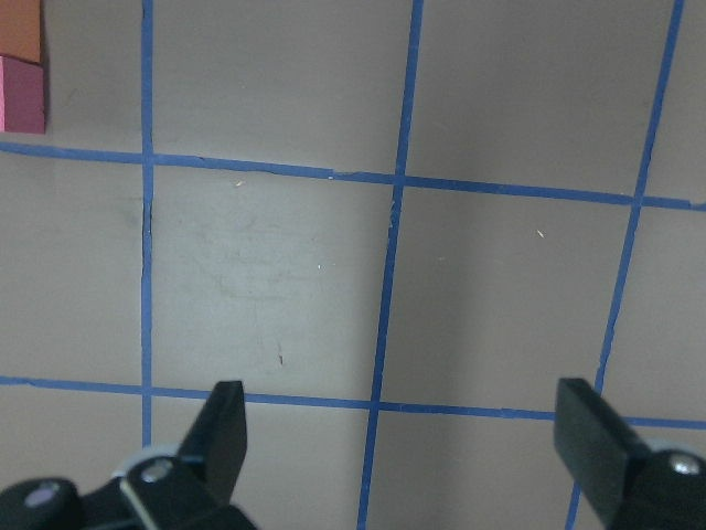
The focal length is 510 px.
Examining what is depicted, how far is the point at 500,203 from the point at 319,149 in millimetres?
169

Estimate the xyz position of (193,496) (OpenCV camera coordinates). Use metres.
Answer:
(-0.028, 0.040, 0.087)

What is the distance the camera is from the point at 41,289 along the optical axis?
459 millimetres

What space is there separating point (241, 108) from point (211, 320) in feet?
0.631

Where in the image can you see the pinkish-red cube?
[22, 93]

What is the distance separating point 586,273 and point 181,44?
41.2 centimetres

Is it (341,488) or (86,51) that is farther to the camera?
(341,488)

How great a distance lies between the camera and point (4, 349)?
1.539 feet

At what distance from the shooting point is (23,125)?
1.315ft

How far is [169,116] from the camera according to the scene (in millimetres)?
431

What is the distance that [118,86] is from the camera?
16.65 inches

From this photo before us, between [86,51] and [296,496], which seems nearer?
[86,51]

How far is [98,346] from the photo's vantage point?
18.64 inches

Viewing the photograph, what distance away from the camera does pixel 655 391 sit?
51.4cm

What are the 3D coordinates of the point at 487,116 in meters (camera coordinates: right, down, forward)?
(0.112, -0.128, 0.443)

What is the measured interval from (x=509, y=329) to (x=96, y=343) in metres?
0.388

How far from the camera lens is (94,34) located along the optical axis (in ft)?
1.357
